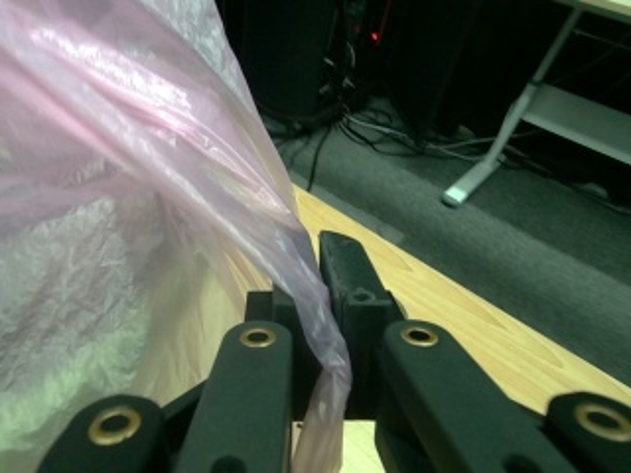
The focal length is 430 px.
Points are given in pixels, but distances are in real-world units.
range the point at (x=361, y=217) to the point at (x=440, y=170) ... 51 centimetres
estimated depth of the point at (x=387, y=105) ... 212 centimetres
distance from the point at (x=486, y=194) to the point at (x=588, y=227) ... 39 centimetres
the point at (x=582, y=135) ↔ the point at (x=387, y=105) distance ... 83 centimetres
